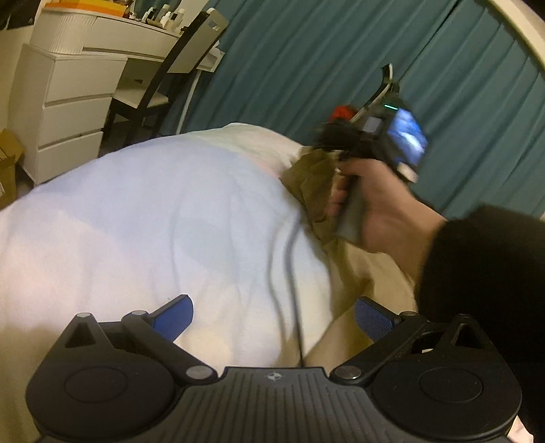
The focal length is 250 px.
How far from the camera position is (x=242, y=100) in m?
1.682

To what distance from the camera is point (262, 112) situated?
5.562 ft

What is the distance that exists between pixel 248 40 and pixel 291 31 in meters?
0.317

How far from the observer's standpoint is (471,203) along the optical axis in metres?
1.539

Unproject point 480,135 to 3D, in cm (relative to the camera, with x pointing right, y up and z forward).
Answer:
(150.5, 68.6, 132.7)

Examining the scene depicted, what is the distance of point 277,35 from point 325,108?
0.650 meters

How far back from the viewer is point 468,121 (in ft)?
4.360

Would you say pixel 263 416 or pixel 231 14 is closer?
pixel 263 416

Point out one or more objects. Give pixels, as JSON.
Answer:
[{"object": "tan garment", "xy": [313, 184]}, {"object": "dark chair", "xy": [164, 78]}, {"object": "black cable", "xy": [290, 272]}, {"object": "pale sheet", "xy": [153, 222]}]

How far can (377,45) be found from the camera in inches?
51.55

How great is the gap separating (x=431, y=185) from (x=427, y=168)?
0.440ft

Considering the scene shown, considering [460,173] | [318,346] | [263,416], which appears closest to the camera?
[263,416]

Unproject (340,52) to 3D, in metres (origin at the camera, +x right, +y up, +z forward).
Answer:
(0.445, 1.197, 1.394)

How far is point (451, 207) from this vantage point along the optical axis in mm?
1615

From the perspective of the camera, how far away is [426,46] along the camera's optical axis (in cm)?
120.8

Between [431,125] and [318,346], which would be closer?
[318,346]

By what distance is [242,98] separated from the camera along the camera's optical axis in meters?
1.677

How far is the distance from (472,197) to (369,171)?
1.904 meters
